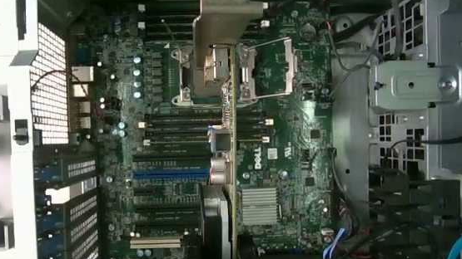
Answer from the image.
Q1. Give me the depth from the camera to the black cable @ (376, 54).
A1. approx. 0.401 meters

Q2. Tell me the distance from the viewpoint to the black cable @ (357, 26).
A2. approx. 0.410 meters

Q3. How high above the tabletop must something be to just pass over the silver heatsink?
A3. approx. 0.020 meters

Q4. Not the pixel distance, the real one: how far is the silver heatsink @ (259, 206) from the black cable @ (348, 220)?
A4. approx. 0.112 meters

